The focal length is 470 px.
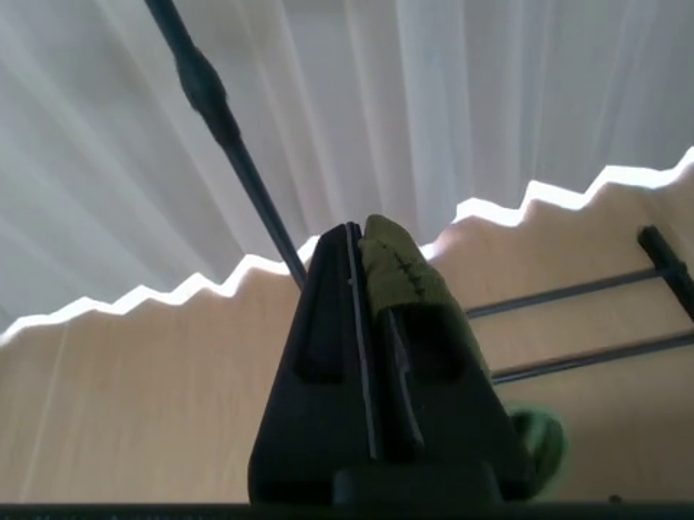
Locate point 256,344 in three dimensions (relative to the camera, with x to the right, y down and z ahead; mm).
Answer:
(-236, 215, 1209)

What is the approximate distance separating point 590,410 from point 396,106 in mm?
713

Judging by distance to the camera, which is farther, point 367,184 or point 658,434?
point 367,184

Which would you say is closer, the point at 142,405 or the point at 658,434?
the point at 658,434

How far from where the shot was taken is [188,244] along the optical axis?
119.5 centimetres

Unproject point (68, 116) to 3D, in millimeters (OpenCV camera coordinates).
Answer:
(-528, -272, 867)

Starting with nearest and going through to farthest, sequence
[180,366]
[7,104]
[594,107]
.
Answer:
[7,104]
[594,107]
[180,366]

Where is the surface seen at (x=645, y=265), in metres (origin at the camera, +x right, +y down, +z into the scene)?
(0.681, 0.011, 1.120)

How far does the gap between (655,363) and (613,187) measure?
48.6 centimetres

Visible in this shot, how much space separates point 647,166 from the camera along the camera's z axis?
4.004 ft

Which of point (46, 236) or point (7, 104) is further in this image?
point (46, 236)

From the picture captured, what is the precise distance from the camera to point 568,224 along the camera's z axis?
1.227 metres

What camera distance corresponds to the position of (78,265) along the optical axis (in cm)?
122.9

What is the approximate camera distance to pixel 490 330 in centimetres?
110.1

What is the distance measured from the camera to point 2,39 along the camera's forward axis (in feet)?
2.451

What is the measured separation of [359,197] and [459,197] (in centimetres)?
26.4

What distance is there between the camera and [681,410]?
92.6 cm

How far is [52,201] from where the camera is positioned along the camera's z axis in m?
1.040

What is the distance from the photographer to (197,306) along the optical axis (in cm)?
131.3

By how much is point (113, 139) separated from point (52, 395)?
2.529ft

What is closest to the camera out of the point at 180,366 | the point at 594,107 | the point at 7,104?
the point at 7,104

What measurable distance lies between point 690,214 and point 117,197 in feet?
4.405

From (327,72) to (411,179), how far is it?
0.318m
